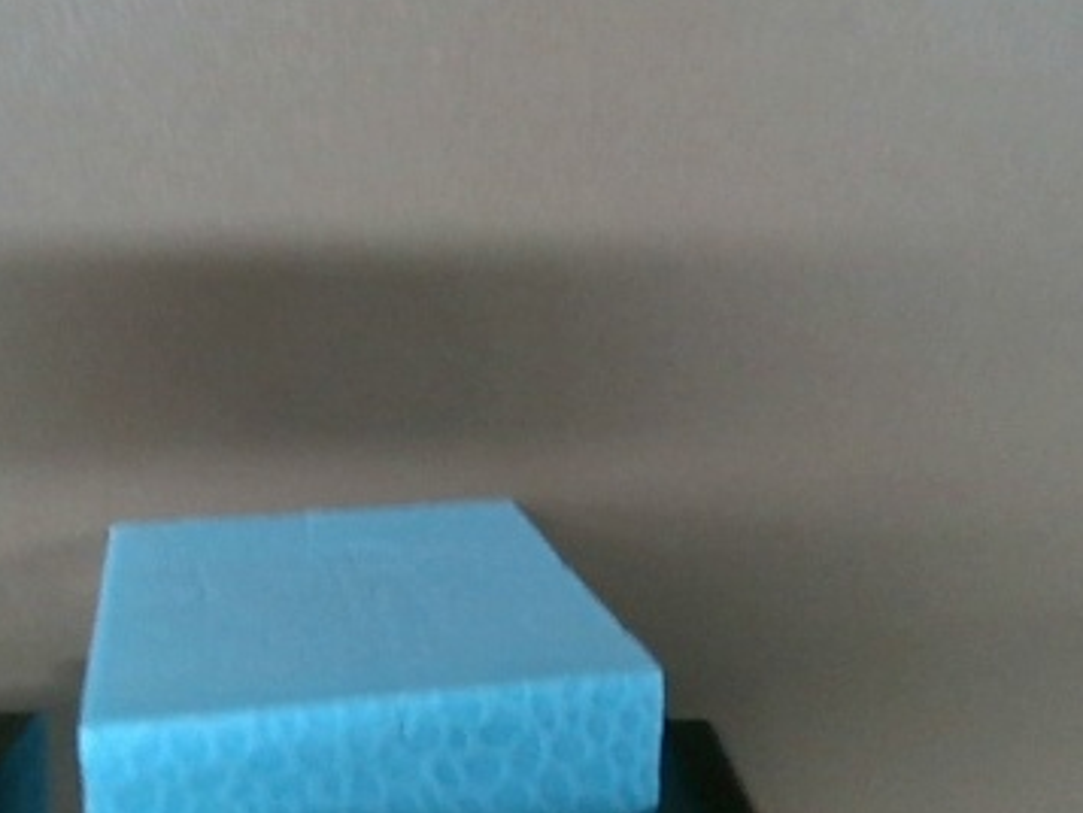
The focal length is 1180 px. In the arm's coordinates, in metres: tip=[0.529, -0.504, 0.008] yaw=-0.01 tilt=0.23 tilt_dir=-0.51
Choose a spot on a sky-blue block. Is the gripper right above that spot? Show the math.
Sky-blue block: pixel (371, 729)
Going straight down, the gripper lands at: (351, 754)
Gap right in the image ≈ -0.002 m
Gap up in the image ≈ 0.027 m
Image right, in the arm's axes = (cos(yaw), sin(yaw)) = (cos(-0.01), sin(-0.01)) = (1.000, -0.010)
Image up, in the arm's axes = (-sin(yaw), cos(yaw)) = (0.010, 1.000)
Move = gap right × image right + gap up × image up = -0.002 × (1.000, -0.010) + 0.027 × (0.010, 1.000) = (-0.002, 0.027) m
Goal = tip + move = (0.529, -0.504) + (-0.002, 0.027) = (0.527, -0.477) m
Distance to move = √((-0.002)² + 0.027²) = 0.027 m
Lined up (within 0.02 m)? 0.027 ≥ 0.02, so no
